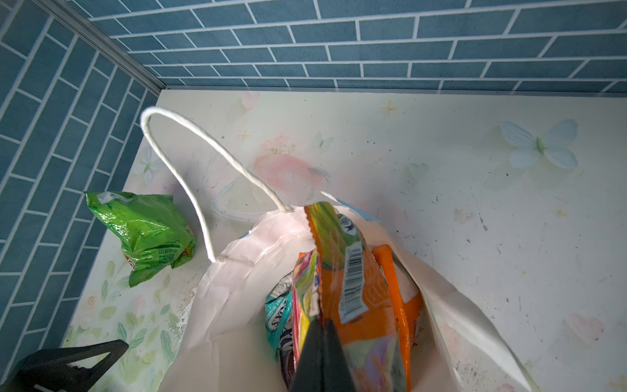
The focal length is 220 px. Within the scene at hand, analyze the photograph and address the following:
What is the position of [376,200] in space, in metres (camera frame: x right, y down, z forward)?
(0.113, -0.005, 0.412)

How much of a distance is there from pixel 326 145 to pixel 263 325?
330 millimetres

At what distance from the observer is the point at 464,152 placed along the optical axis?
39.2 centimetres

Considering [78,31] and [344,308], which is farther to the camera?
[78,31]

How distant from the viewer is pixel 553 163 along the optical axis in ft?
1.160

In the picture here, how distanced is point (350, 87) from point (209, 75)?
379mm

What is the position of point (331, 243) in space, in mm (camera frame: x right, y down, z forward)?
(8, 19, 110)

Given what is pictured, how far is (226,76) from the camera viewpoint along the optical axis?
574 mm

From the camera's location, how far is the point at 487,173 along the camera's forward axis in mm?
375

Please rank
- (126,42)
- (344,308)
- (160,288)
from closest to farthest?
(344,308)
(160,288)
(126,42)

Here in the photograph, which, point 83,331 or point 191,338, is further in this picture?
point 83,331

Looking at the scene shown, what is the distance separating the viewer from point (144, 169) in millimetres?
592

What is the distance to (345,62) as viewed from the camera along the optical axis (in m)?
0.445

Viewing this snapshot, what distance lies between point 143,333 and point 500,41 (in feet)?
2.720

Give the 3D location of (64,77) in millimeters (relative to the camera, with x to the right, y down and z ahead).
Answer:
(-572, -265, 499)

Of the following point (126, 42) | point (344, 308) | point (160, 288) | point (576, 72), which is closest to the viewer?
point (344, 308)

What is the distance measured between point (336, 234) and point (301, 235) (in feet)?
0.339

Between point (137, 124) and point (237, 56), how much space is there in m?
0.393

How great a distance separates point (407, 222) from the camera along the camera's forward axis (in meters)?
0.389

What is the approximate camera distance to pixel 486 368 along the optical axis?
31.4cm

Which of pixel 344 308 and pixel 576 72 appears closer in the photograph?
pixel 344 308

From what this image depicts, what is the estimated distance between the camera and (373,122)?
0.450 meters

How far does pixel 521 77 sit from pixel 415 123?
181mm
